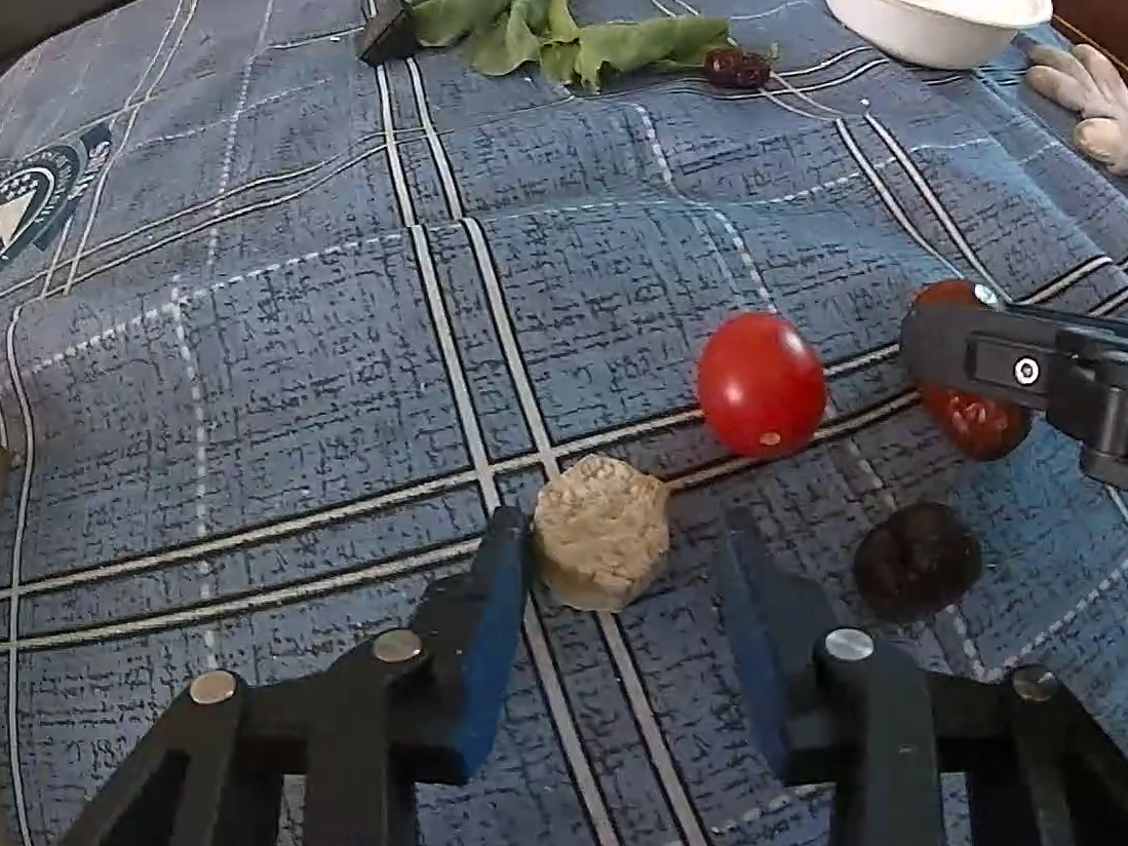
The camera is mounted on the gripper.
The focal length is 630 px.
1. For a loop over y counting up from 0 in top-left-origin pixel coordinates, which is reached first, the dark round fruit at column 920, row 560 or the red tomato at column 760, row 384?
The red tomato.
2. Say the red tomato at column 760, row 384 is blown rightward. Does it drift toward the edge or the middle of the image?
The edge.
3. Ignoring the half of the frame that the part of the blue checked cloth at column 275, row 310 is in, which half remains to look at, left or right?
Right.
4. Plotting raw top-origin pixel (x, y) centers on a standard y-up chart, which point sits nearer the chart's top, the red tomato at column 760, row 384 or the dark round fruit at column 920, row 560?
The dark round fruit.
